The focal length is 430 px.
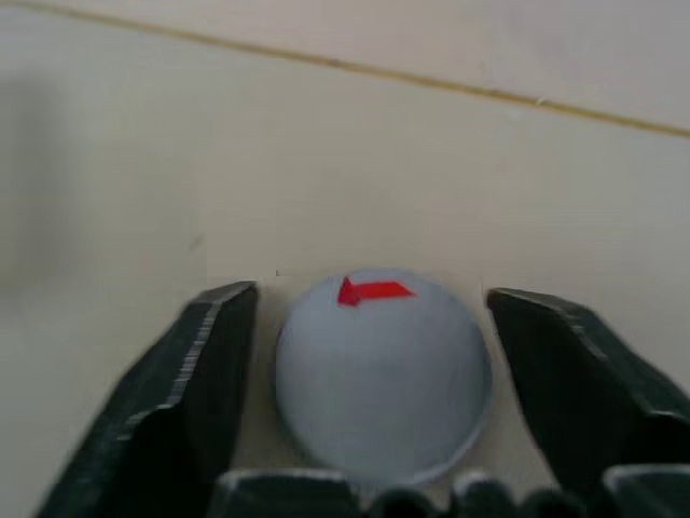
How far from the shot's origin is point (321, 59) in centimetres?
17.1

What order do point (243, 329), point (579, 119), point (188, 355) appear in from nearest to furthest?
1. point (188, 355)
2. point (243, 329)
3. point (579, 119)

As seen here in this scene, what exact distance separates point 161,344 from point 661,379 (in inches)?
2.97

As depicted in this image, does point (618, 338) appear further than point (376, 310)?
No

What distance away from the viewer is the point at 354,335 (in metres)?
0.091

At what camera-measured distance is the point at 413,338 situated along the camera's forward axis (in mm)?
91

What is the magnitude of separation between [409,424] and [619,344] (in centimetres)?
3.9

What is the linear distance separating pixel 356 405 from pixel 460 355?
0.025m

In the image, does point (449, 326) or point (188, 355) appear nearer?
point (188, 355)

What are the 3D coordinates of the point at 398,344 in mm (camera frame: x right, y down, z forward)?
(12, 18, 90)

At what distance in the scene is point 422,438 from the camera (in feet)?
0.269

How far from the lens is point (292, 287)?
11.5 cm

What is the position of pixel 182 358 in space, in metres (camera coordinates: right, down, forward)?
(-0.024, 0.015, 0.064)

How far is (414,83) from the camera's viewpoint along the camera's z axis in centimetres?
17.0

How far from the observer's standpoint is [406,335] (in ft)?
0.299

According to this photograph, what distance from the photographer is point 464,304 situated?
0.340ft

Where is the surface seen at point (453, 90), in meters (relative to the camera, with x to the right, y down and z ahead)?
(0.045, -0.067, 0.170)

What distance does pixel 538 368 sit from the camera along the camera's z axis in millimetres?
83

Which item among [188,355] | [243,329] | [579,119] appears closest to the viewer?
[188,355]

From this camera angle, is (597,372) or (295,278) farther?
(295,278)

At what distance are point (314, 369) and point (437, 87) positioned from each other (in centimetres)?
13.0

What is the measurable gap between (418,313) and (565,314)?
30 mm
